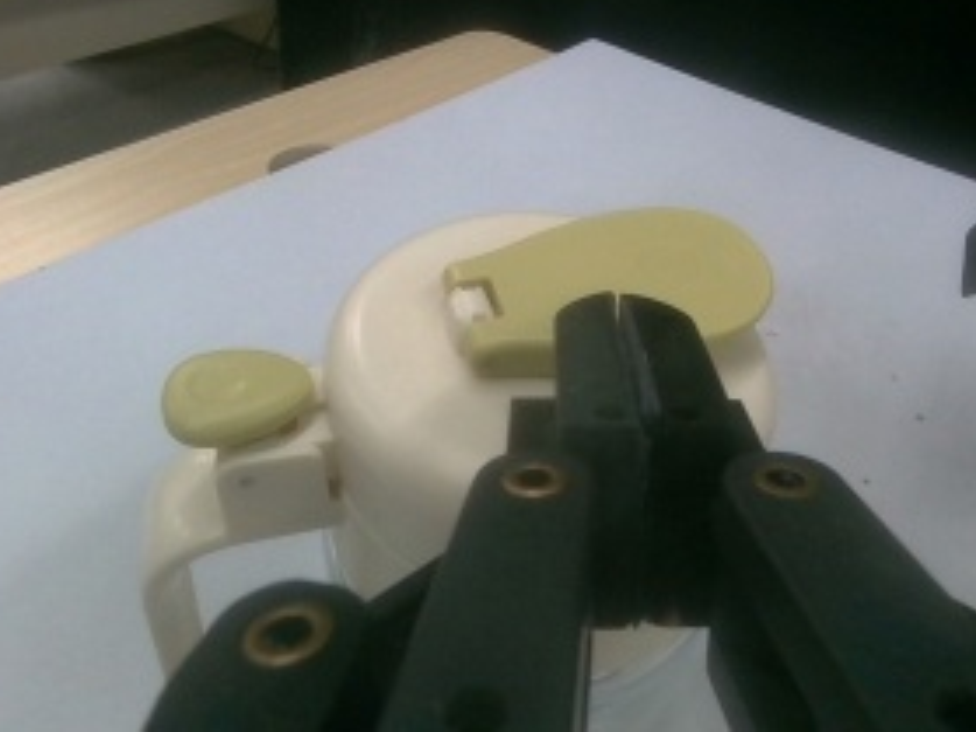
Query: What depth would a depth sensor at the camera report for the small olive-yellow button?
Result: 11.1 centimeters.
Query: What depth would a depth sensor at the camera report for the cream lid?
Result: 11.6 centimeters.
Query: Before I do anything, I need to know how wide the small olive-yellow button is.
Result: 1.5 centimeters.
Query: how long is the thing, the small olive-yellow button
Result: 2.2 centimeters.
